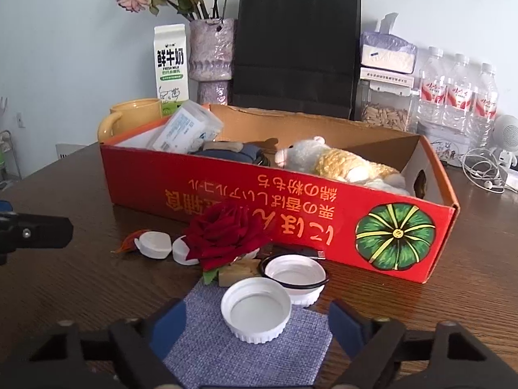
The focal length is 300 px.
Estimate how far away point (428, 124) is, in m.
0.49
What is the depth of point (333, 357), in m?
0.16
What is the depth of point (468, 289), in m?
0.21
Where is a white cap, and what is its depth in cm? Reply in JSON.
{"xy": [256, 307], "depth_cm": 17.3}
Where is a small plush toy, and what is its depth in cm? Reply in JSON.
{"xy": [310, 156], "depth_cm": 27.9}
